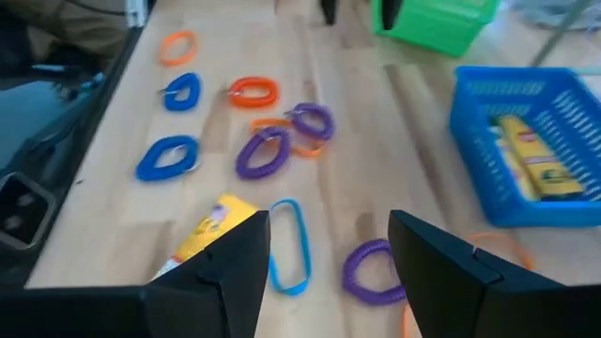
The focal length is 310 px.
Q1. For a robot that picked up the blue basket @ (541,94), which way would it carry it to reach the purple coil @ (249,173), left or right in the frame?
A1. left

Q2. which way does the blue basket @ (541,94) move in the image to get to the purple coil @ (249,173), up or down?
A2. down

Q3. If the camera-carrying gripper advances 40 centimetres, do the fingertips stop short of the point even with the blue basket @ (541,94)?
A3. no

